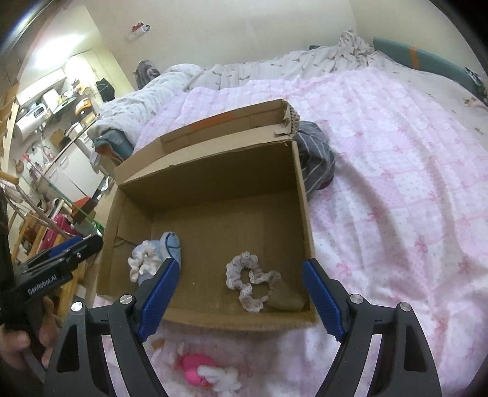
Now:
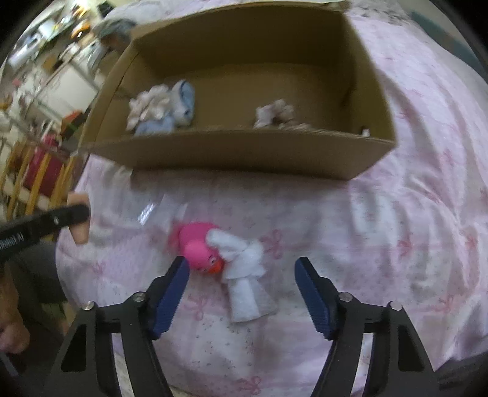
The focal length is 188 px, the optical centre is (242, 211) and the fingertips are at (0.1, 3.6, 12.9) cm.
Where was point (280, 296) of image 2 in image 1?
out of view
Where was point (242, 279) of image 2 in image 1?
[225, 391]
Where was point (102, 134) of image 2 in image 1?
[112, 285]
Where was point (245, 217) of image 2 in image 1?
[226, 352]
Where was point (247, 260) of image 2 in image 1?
[226, 381]
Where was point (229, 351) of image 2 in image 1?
out of view
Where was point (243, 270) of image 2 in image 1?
[224, 386]
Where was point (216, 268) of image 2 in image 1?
[207, 385]
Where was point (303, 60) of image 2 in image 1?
[267, 191]
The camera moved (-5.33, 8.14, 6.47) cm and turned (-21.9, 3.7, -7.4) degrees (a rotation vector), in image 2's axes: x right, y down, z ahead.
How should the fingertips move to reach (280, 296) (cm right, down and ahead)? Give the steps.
Same point in image 1: out of view, so can't triangulate
Depth: about 13.9 cm
Right of the camera: about 3.0 cm
Down from the camera: about 6.9 cm
From the fingertips = (right, down, depth) - fingertips = (3.0, 6.9, 13.9) - (0.1, 3.6, 12.9) = (2.9, 3.3, 1.0) cm
Between the fingers? no
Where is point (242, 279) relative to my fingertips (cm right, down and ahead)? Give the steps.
Same point in image 1: (225, 391)
Lens distortion: too large to triangulate
Depth: about 13.6 cm
Right of the camera: about 0.0 cm
Down from the camera: about 5.1 cm
From the fingertips = (right, down, depth) - fingertips = (0.0, 5.1, 13.6) - (0.1, 3.6, 12.9) = (-0.1, 1.5, 0.7) cm
Between the fingers? maybe
